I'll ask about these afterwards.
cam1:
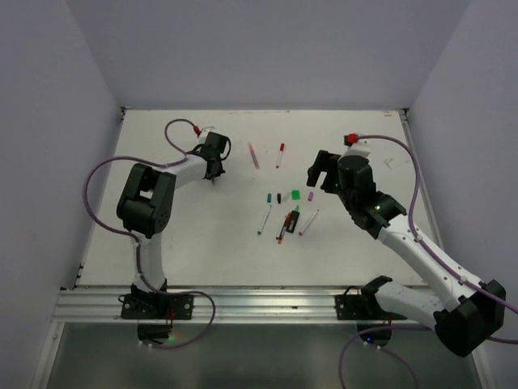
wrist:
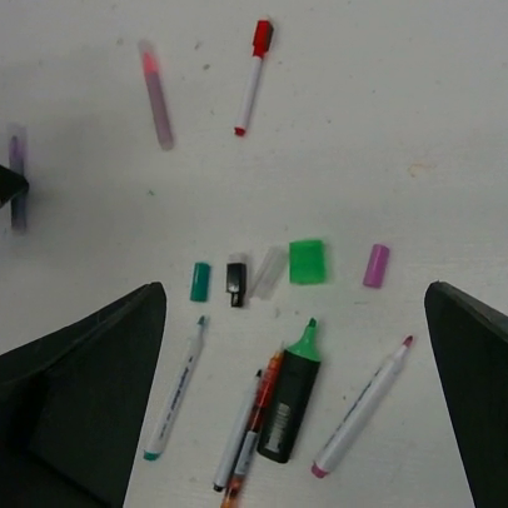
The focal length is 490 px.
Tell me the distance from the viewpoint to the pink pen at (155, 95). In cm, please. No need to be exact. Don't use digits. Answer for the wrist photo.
Forty-five centimetres

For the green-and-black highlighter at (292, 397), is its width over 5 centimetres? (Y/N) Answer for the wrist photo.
N

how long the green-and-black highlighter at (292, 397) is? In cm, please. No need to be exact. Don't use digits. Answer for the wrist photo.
Ten centimetres

